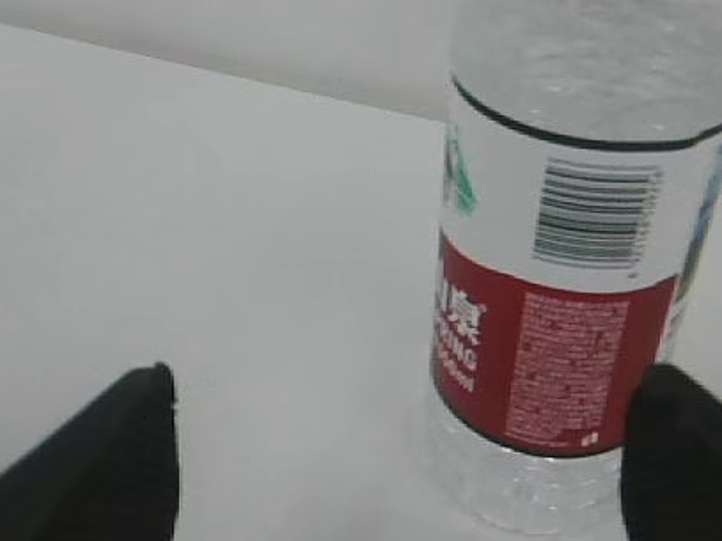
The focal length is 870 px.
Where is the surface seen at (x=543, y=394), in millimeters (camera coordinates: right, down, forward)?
(44, 30, 208)

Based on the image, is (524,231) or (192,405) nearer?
(524,231)

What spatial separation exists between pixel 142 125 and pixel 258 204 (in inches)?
3.55

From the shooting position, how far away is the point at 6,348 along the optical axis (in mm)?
302

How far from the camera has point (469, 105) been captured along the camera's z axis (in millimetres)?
179

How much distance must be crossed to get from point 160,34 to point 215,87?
62mm

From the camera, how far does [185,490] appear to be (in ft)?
0.841

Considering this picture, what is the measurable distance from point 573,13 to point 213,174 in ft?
0.793

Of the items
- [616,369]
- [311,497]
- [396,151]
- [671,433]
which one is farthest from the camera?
[396,151]

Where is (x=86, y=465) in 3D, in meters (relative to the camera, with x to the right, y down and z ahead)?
(-0.027, 0.019, 0.091)

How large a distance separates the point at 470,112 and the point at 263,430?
0.443ft

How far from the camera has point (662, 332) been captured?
0.201 metres

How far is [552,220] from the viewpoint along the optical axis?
7.01 inches

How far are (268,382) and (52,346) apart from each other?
0.076 m

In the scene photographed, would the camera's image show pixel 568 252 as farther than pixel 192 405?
No

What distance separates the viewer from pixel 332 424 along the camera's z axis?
0.274 m

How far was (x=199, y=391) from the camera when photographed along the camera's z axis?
286 mm

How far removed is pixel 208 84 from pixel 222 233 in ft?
0.433

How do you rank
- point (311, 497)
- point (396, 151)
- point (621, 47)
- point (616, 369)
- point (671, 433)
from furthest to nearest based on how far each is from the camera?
point (396, 151) > point (311, 497) > point (616, 369) > point (621, 47) > point (671, 433)

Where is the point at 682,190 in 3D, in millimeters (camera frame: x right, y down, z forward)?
(65, -16, 173)

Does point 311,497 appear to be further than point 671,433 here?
Yes

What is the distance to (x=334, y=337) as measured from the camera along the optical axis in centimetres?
30.4

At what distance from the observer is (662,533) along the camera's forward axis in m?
0.103
